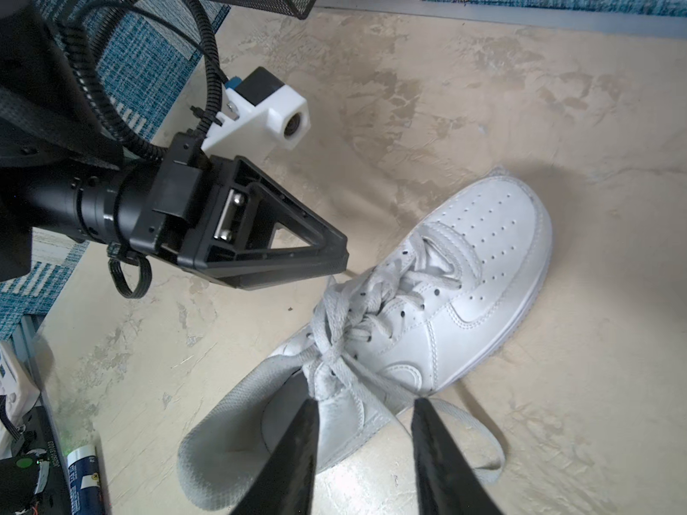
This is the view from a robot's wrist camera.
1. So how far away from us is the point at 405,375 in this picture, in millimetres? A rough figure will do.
Maybe 183 mm.
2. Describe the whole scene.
A white lace-up shoe sits on a beige, mottled surface, with a black robot arm and gripper reaching in from the left. Two dark gripper fingers show at the bottom edge, and blue woven material is visible at the top and left. A few other items, including a small tube or bottle with a white and dark blue label, are at the lower left.
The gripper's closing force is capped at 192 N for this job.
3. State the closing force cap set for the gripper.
The gripper's closing force is capped at 192 N.
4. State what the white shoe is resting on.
The white shoe is resting on a beige, mottled surface.
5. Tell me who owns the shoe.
I can't tell who owns the shoe from this photo.
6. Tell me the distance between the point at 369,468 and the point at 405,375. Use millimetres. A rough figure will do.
My estimate is 107 mm.
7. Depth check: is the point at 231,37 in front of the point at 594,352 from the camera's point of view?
no
